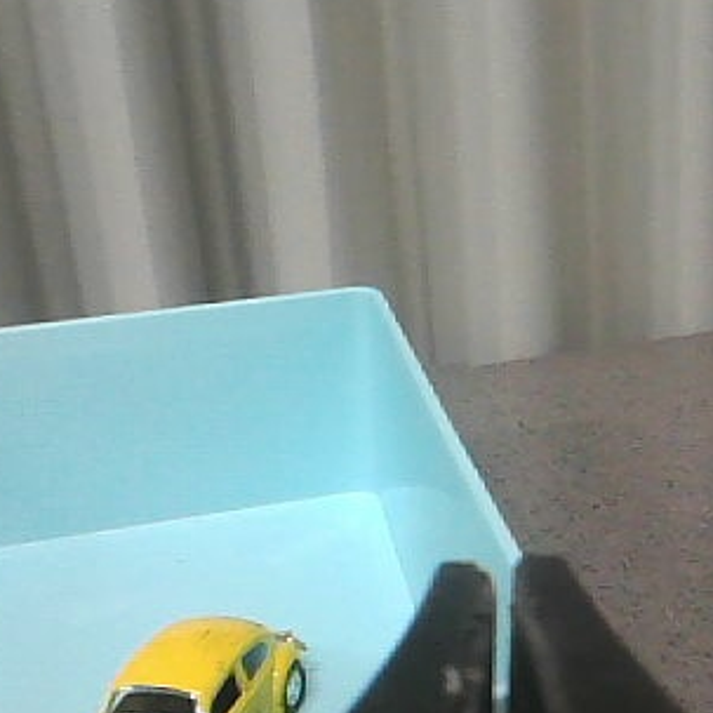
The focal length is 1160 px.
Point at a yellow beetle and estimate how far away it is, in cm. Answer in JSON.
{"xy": [212, 676], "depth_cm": 35.4}
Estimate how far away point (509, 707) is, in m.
0.099
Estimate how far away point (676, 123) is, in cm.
71.5
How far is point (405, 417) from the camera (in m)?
0.437
